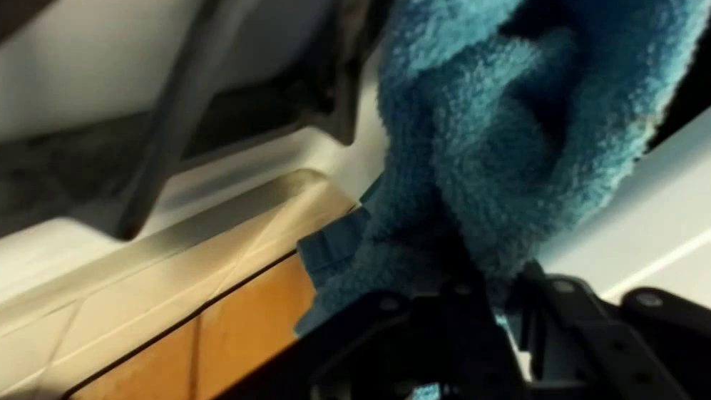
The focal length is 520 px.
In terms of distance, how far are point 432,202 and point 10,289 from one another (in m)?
0.130

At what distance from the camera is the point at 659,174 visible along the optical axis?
186 millimetres

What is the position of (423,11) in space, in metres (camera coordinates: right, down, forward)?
(0.014, -0.038, 0.105)

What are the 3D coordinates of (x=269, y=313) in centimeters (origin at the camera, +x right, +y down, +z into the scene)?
(-6.1, 8.2, 38.2)

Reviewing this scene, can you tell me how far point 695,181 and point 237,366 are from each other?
0.931ft

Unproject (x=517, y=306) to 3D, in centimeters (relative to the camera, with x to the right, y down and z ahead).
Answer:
(4.4, 2.9, 13.8)

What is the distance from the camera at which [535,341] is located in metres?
0.129

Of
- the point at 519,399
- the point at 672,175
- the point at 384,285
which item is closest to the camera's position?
the point at 519,399

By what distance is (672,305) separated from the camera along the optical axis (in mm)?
113

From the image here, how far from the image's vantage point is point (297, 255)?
1.384 feet

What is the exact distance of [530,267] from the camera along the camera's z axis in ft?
0.447

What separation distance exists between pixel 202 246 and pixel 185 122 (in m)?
0.134

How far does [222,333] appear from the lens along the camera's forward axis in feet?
1.158

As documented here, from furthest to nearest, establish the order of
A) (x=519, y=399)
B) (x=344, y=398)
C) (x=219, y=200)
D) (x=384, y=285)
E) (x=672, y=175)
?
1. (x=219, y=200)
2. (x=672, y=175)
3. (x=384, y=285)
4. (x=344, y=398)
5. (x=519, y=399)

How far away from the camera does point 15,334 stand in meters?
0.178

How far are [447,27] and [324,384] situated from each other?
0.075 meters

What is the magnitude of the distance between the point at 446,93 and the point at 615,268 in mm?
137

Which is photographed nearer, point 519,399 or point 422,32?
point 519,399

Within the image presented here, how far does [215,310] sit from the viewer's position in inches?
14.12

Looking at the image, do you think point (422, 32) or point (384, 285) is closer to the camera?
point (422, 32)

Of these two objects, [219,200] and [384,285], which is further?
[219,200]

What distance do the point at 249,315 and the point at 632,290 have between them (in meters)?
0.294

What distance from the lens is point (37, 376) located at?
0.225 meters
